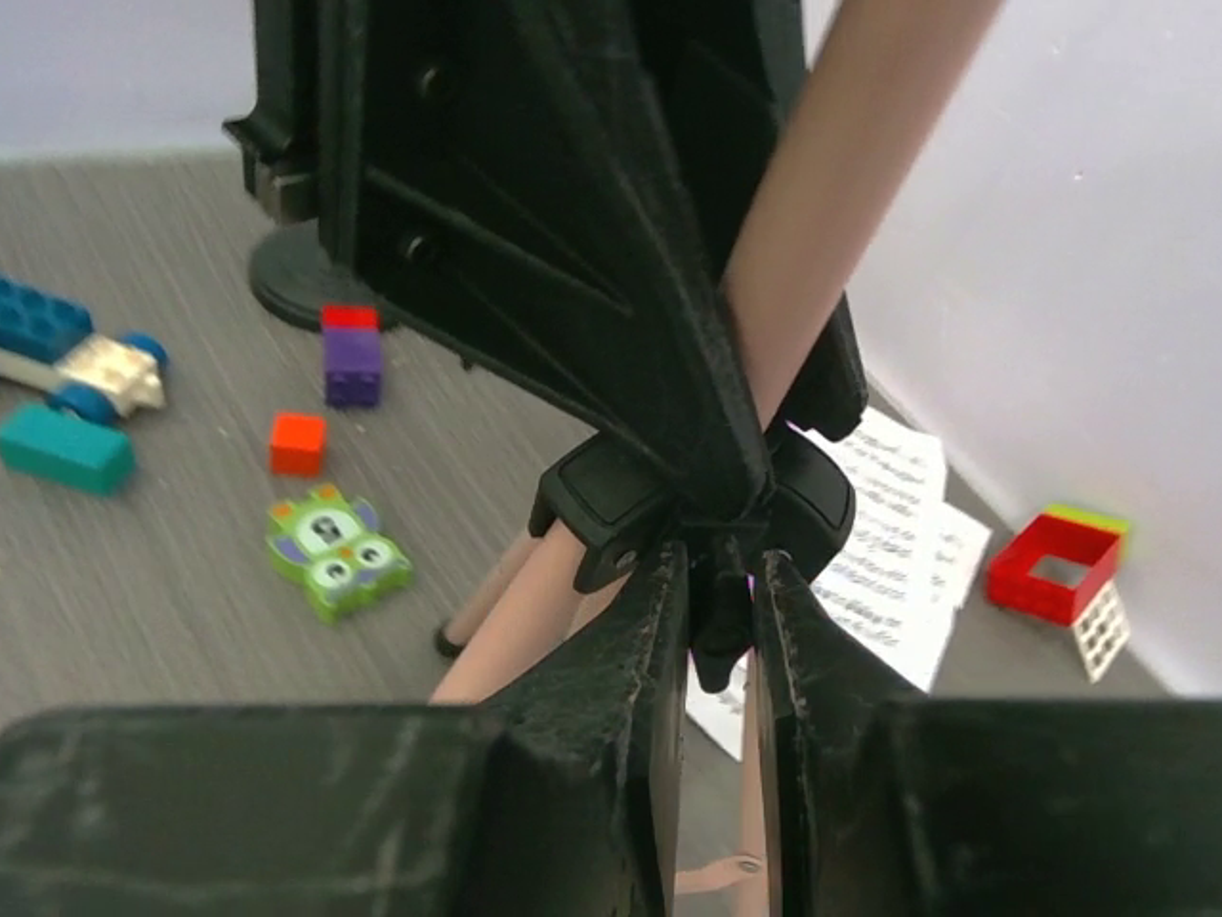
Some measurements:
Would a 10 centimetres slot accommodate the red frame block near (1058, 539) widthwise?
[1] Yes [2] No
[1]

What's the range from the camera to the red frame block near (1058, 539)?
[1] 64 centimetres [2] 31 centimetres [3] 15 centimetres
[1]

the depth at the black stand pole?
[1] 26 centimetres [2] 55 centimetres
[2]

